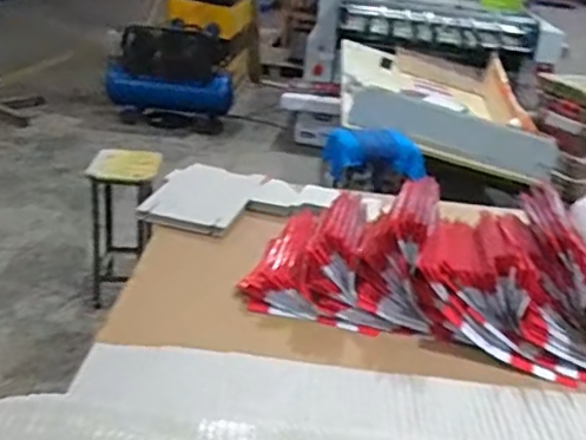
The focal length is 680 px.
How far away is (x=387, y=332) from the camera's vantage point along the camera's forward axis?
1357mm

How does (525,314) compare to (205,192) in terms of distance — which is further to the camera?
(205,192)

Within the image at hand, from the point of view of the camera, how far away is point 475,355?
51.62 inches

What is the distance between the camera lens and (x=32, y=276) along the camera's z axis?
97.22 inches

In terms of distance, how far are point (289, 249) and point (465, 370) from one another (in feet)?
1.492

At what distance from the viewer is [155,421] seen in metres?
1.033

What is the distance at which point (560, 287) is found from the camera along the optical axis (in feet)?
4.431

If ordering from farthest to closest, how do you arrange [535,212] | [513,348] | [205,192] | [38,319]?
[38,319] → [205,192] → [535,212] → [513,348]

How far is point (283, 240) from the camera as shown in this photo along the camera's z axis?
1545mm

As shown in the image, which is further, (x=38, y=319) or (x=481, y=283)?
(x=38, y=319)

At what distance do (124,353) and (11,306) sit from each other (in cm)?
134.1

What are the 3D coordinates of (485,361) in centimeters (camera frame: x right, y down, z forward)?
(37.2, 27.4, 130.1)

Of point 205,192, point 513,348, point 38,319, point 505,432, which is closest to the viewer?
point 505,432

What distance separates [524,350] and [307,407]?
0.473 meters

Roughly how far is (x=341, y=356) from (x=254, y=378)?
228 millimetres

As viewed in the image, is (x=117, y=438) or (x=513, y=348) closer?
(x=117, y=438)

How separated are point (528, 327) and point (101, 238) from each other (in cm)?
172.4

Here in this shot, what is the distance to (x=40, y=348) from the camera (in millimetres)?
2281

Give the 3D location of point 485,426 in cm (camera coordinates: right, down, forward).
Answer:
(31.9, 34.3, 111.9)

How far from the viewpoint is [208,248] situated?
157.8 cm

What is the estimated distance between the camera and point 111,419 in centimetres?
101.2

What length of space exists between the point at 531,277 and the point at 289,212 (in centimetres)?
68.2

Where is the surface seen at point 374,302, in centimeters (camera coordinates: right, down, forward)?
(16.5, 16.8, 137.4)
